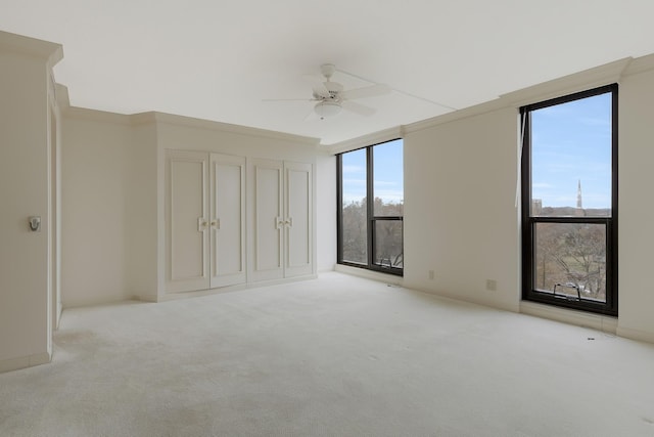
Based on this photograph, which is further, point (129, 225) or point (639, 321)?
point (129, 225)

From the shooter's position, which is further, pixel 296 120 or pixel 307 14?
pixel 296 120

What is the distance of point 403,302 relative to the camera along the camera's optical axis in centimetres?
425

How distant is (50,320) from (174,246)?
1861mm

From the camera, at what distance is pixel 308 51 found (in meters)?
2.94

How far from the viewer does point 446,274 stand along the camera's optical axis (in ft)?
15.0

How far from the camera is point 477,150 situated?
419 cm

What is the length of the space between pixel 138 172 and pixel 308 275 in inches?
115

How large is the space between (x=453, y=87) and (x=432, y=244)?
2.06 m

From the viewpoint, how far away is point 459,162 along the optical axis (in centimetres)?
440

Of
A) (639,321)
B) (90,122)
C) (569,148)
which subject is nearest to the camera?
(639,321)

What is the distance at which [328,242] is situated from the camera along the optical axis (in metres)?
6.63

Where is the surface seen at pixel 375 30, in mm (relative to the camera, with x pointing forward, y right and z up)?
(2604, 368, 1425)

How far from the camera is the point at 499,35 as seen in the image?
2.64 m

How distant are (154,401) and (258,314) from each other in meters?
1.78

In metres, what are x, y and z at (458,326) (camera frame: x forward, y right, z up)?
(3.31, 1.27, -1.04)

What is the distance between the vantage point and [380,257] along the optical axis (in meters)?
5.82

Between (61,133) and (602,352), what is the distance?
5.84m

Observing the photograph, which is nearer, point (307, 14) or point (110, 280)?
point (307, 14)

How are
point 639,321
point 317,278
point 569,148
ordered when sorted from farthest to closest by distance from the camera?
point 317,278 → point 569,148 → point 639,321

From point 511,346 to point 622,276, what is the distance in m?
1.26

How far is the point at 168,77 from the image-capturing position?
3420mm

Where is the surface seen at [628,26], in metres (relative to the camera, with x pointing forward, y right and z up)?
(2.46, 2.16, 1.37)
